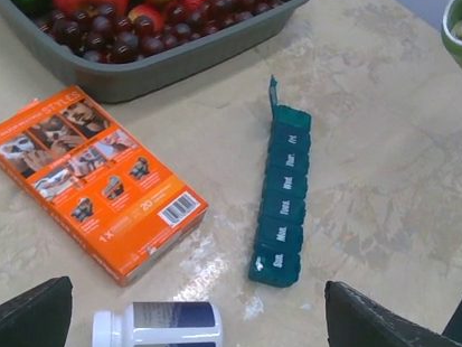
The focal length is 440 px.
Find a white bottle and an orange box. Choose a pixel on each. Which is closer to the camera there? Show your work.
White bottle: at (160, 338), depth ~ 28.6 cm
Orange box: at (103, 187), depth ~ 36.1 cm
Comparison: 28.6 < 36.1
Closer to the camera: white bottle
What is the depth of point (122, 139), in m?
0.390
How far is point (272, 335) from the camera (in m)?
0.359
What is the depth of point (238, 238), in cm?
39.7
